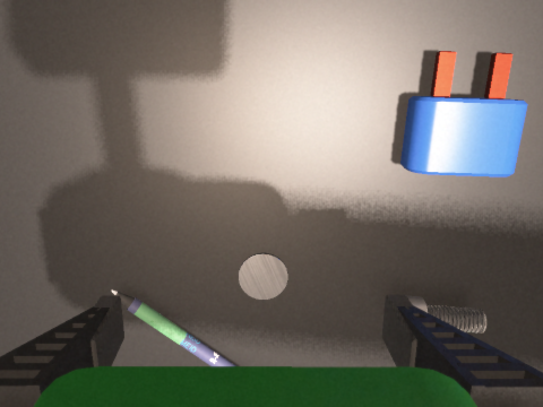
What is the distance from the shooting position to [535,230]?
21.8 centimetres

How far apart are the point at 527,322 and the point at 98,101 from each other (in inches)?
9.05

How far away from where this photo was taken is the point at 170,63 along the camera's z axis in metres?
0.19

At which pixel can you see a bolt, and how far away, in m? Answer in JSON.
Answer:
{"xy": [455, 315], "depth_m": 0.214}

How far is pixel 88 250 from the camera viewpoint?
210mm

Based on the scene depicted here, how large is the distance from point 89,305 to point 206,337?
60 mm

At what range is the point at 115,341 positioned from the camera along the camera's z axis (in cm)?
14.1

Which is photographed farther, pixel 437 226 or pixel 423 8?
pixel 437 226

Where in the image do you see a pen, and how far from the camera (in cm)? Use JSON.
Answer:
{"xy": [172, 331], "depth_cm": 21.7}

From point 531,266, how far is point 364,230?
82mm

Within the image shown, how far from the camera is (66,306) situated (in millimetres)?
218

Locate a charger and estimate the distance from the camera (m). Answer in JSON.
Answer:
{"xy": [464, 126], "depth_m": 0.181}

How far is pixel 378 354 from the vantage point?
9.16 inches

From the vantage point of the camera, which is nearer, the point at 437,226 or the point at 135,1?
the point at 135,1

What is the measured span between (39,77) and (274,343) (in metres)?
0.17

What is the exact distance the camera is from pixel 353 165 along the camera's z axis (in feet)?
0.68

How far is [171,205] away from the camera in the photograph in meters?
0.21

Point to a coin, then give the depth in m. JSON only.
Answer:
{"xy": [263, 276], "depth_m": 0.216}

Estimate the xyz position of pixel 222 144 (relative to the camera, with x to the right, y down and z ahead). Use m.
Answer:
(-0.022, -0.027, 0.200)

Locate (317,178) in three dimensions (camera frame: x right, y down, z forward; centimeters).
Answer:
(2.1, -1.2, 20.6)
